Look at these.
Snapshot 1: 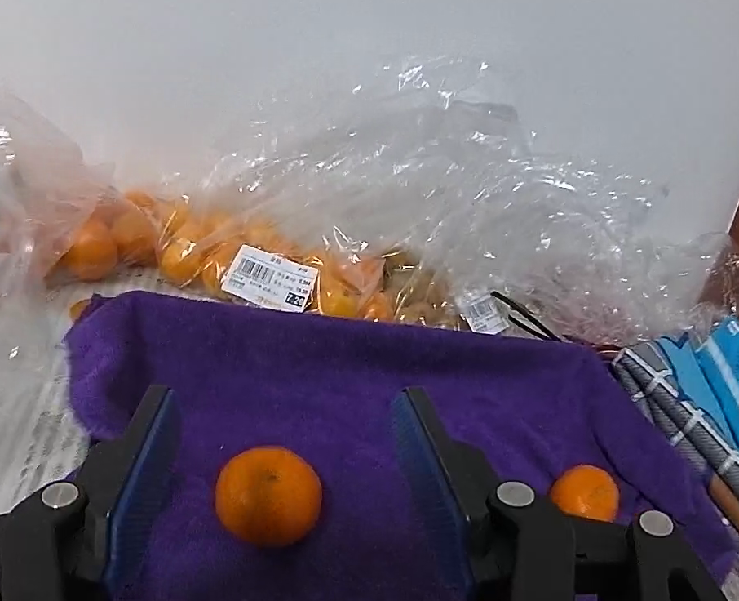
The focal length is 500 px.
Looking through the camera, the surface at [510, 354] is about 13.4 in away.
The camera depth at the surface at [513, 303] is 15.4 in.
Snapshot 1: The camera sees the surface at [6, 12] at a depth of 10.6 in.
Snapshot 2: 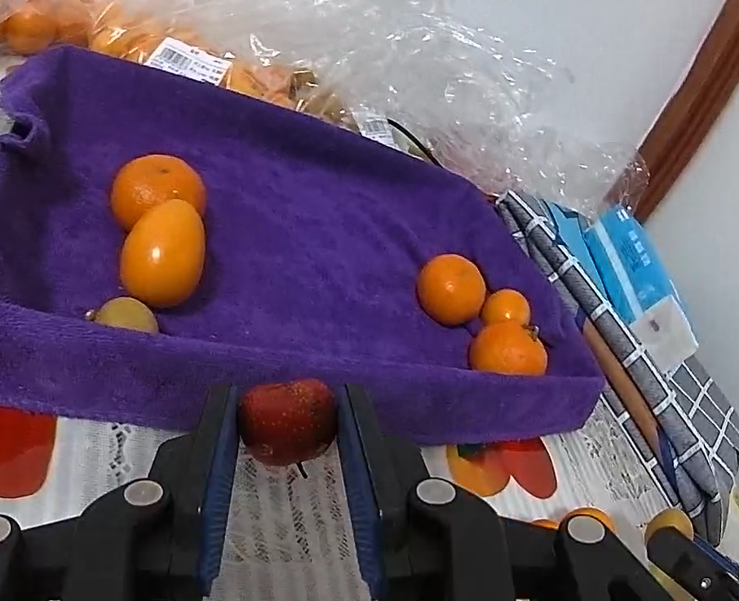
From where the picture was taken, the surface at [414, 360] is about 9.9 in away.
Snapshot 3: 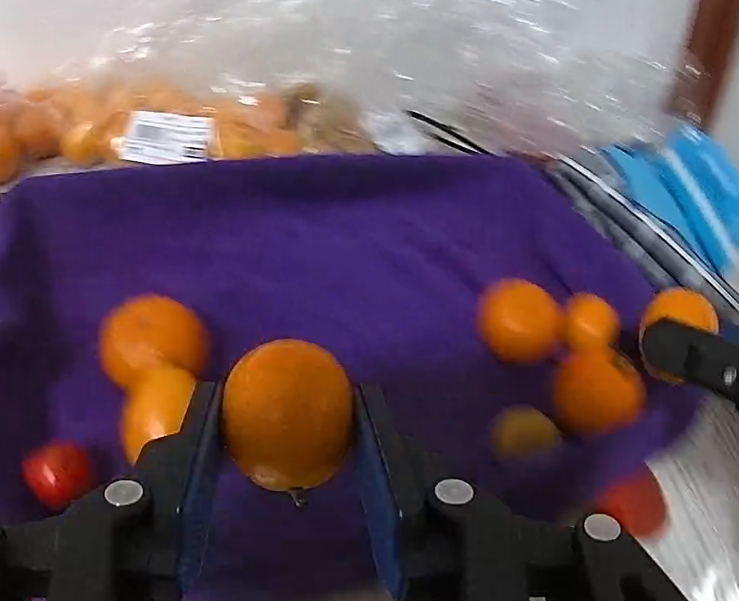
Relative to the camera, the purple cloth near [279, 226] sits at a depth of 11.0 in.
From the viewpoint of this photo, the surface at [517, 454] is 7.5 in away.
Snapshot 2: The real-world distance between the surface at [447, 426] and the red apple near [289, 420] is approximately 4.7 in.
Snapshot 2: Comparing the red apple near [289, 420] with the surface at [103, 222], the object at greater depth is the surface at [103, 222].
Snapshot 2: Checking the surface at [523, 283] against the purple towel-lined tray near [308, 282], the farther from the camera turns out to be the surface at [523, 283].
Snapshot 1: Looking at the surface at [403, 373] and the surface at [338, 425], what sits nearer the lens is the surface at [338, 425].
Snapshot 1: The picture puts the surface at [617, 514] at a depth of 10.3 in.
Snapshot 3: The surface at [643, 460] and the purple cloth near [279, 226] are 9.3 in apart.
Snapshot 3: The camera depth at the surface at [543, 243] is 12.2 in.
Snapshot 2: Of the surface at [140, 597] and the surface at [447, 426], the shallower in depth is the surface at [140, 597].
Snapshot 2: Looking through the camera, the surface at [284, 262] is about 9.8 in away.
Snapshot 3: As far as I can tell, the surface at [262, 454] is 4.1 in from the camera.
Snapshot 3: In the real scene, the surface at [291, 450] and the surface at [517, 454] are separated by 4.7 in, point to point.
